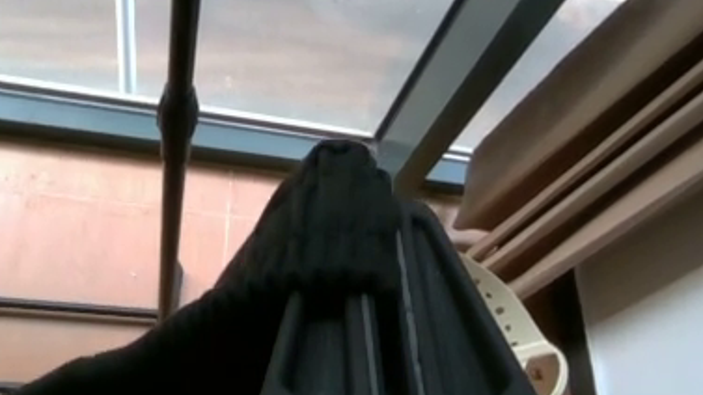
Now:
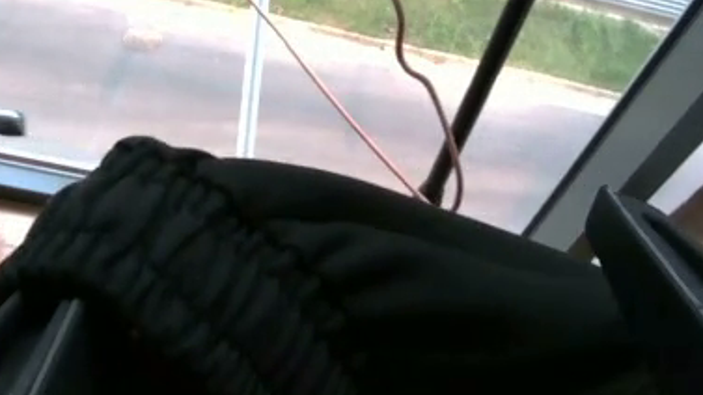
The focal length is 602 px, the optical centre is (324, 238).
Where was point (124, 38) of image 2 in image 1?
out of view
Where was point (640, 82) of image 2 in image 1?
out of view
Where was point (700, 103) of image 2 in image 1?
out of view
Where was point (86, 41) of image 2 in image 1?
out of view
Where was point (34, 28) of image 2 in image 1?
out of view
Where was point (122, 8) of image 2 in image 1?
out of view
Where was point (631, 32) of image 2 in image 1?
out of view
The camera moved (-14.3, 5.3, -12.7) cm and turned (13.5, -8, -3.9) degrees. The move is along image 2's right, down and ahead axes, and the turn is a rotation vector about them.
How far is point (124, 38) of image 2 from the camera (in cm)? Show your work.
Same point in image 1: out of view, so can't triangulate
Depth ≈ 124.1 cm
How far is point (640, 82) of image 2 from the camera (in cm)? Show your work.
Same point in image 1: out of view, so can't triangulate
Depth ≈ 109.0 cm
